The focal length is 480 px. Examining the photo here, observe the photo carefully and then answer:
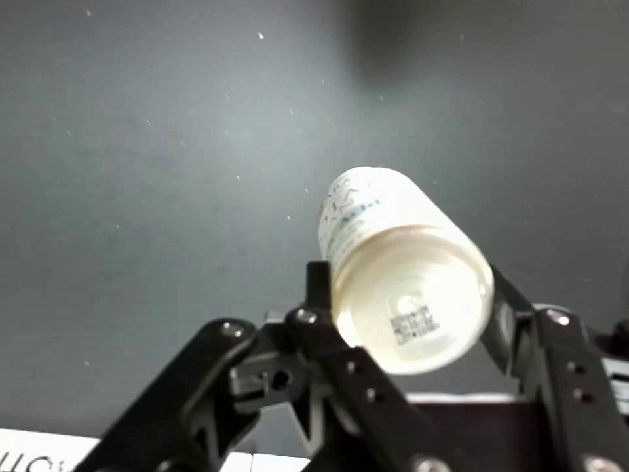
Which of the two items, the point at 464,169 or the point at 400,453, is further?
the point at 464,169

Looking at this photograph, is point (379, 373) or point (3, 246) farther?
point (3, 246)

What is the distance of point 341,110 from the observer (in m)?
0.37

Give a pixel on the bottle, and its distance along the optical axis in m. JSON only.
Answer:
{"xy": [416, 301], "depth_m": 0.148}

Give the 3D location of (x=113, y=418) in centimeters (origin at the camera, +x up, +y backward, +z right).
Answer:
(-21.1, -55.5, -23.2)

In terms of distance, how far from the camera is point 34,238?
429mm

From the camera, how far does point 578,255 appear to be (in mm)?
441

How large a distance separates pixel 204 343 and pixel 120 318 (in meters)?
0.41

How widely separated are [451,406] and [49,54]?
0.38 meters

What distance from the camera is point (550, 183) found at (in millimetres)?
405

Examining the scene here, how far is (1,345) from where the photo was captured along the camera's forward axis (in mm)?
493

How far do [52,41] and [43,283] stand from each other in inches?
8.82

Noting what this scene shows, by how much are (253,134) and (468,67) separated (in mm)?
171

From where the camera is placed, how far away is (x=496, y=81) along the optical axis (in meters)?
0.36

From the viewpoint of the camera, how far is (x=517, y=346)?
13.1cm

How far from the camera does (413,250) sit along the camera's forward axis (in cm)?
14.4

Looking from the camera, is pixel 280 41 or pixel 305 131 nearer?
pixel 280 41

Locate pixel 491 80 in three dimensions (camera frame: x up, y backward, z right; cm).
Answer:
(11.7, -36.2, 13.3)
